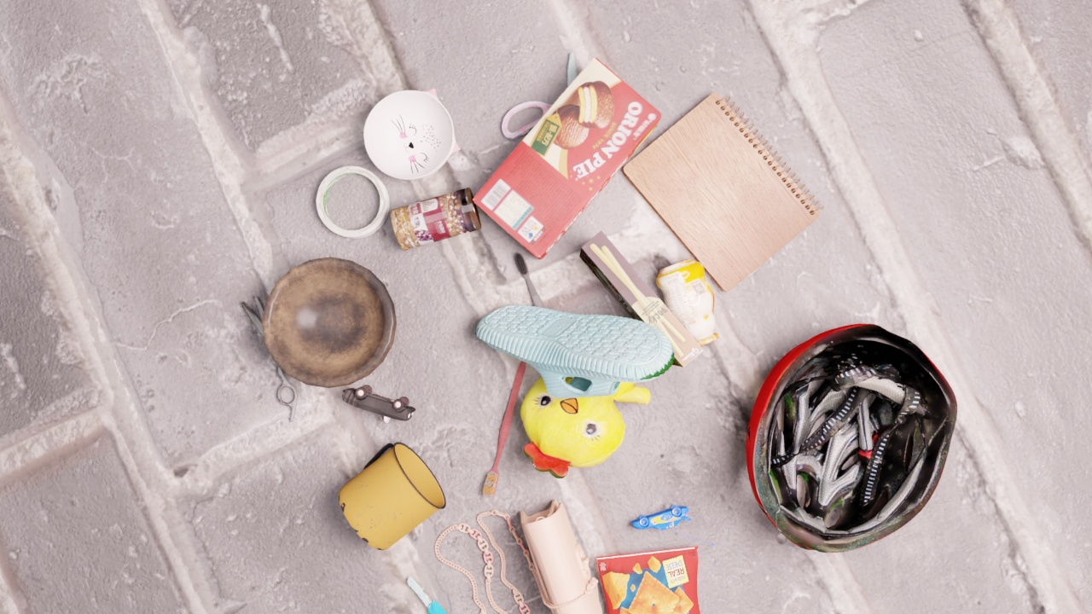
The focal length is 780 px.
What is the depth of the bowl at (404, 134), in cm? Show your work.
Edge pixels: (363, 134), (455, 135)
Real size ≈ 11.9 cm
Size in pixels = √((455 - 363)² + (135 - 134)²) = 92 px
Distance = focal length · real size / size in pixels = 780 · 11.9 / 92 = 100.9 cm
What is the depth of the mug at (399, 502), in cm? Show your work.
Edge pixels: (349, 525), (428, 466)
Real size ≈ 12.3 cm
Size in pixels = √((428 - 349)² + (525 - 466)²) = 99 px
Distance = focal length · real size / size in pixels = 780 · 12.3 / 99 = 96.9 cm
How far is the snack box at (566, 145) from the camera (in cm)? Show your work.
Edge pixels: (630, 86), (504, 231)
Real size ≈ 24.2 cm
Size in pixels = √((630 - 504)² + (231 - 86)²) = 192 px
Distance = focal length · real size / size in pixels = 780 · 24.2 / 192 = 98.3 cm
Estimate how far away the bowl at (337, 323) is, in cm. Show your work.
Edge pixels: (261, 322), (396, 322)
Real size ≈ 17.1 cm
Size in pixels = 396 - 261 = 135 px
Distance = focal length · real size / size in pixels = 780 · 17.1 / 135 = 98.8 cm
